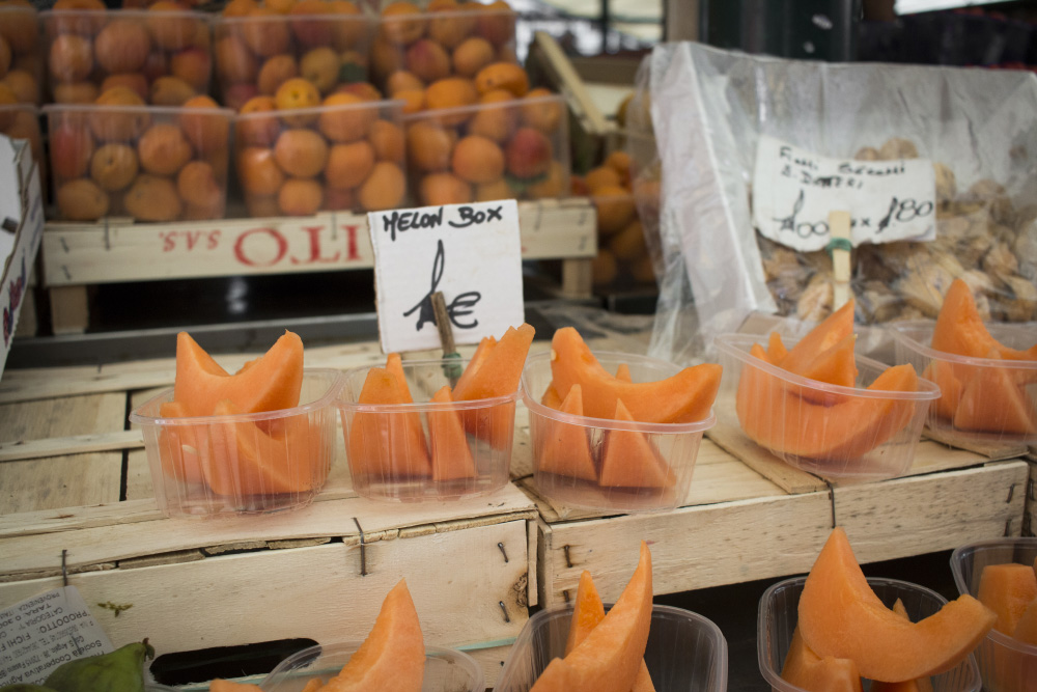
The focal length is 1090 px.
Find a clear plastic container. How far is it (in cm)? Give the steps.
Position in the image: (821, 415)
Edges: (722, 384), (915, 444)
Size in pixels = √((915 - 722)² + (444 - 384)²) = 202 px
True size ≈ 13.4 cm
Distance from the camera = focal length · true size / size in pixels = 1090 · 13.4 / 202 = 72.3 cm
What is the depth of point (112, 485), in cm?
71.3
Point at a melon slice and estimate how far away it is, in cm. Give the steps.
Position in the image: (878, 626)
Edges: (802, 594), (968, 653)
Size in pixels = √((968 - 802)² + (653 - 594)²) = 176 px
True size ≈ 10.0 cm
Distance from the camera = focal length · true size / size in pixels = 1090 · 10.0 / 176 = 61.9 cm
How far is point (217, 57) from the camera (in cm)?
104.9
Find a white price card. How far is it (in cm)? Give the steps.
Position in the image: (840, 189)
Edges: (753, 189), (935, 205)
Size in pixels = √((935 - 753)² + (205 - 189)²) = 183 px
True size ≈ 16.2 cm
Distance from the camera = focal length · true size / size in pixels = 1090 · 16.2 / 183 = 96.5 cm
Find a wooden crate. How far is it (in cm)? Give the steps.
Position in the image: (269, 251)
Edges: (45, 264), (592, 230)
Size in pixels = √((592 - 45)² + (264 - 230)²) = 548 px
True size ≈ 49.9 cm
Distance from the camera = focal length · true size / size in pixels = 1090 · 49.9 / 548 = 99.3 cm
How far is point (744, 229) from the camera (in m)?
0.933
